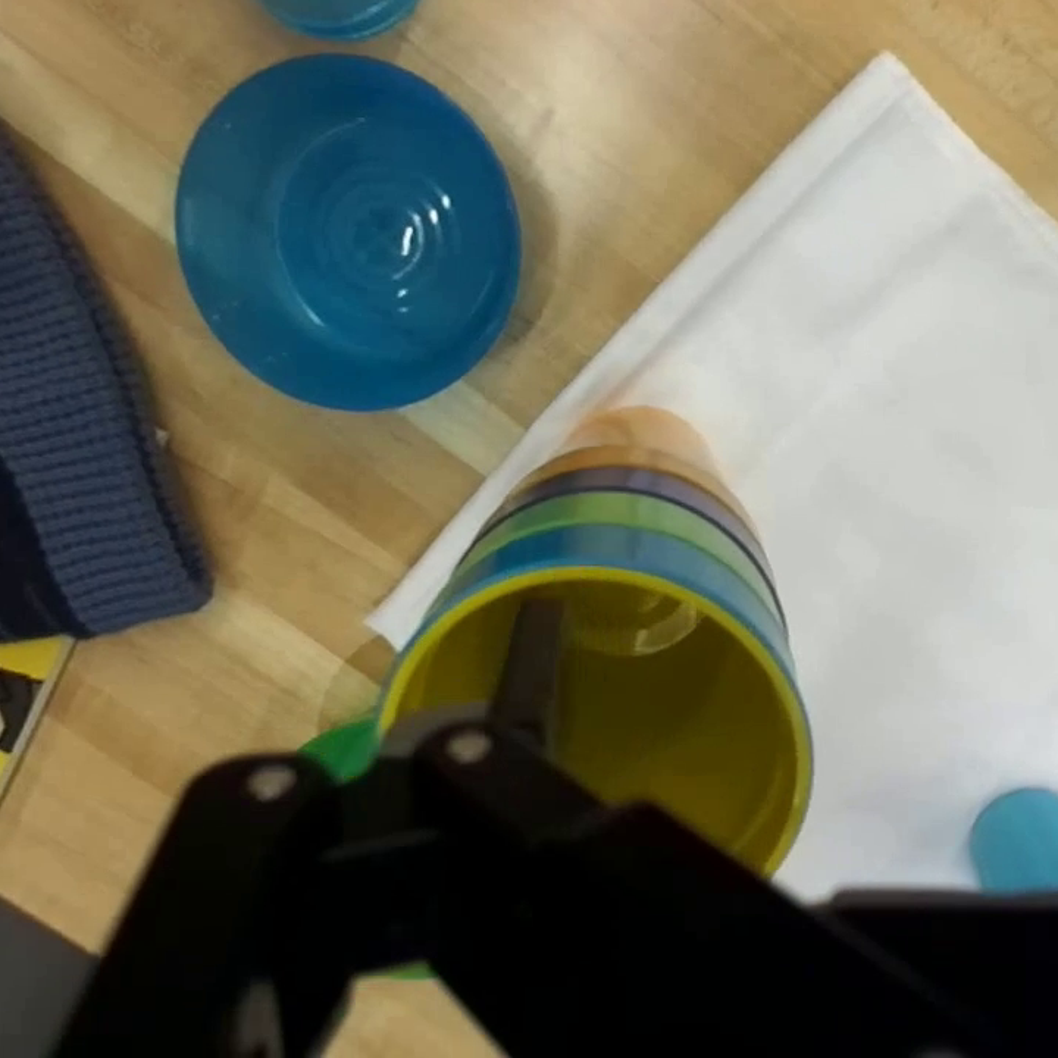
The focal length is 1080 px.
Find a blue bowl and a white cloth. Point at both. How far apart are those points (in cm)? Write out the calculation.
Blue bowl: pixel (350, 237), depth ~ 41.8 cm
White cloth: pixel (1016, 487), depth ~ 43.8 cm
Offset in the image plane ~ 28.2 cm
Depth offset = 43.8 - 41.8 = 2.0 cm
Total distance = sqrt(offset in the image plane**2 + depth offset**2) = sqrt(28.2**2 + 2.0**2) = 28.3 cm
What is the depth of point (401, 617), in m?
0.459
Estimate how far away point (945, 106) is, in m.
0.400
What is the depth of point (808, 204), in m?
0.405
